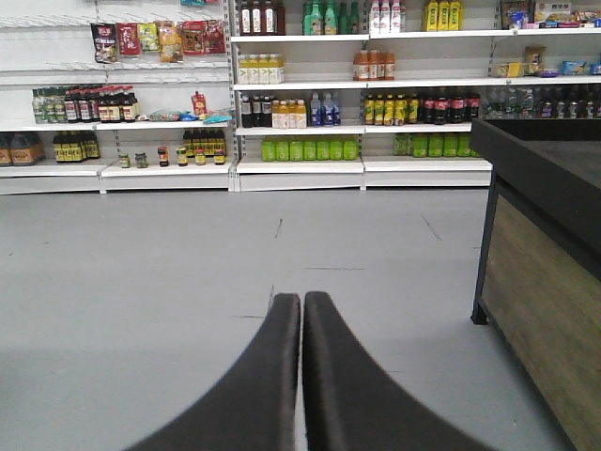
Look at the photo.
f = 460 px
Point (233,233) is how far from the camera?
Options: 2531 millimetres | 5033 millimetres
2531 millimetres
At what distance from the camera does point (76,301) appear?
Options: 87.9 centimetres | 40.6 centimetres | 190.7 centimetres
190.7 centimetres
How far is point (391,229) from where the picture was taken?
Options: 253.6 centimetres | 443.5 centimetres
253.6 centimetres
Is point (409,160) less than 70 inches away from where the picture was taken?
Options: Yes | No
No
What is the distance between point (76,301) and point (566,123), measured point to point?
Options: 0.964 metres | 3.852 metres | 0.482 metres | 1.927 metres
1.927 metres
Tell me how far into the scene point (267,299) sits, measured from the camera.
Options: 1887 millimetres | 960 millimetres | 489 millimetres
1887 millimetres
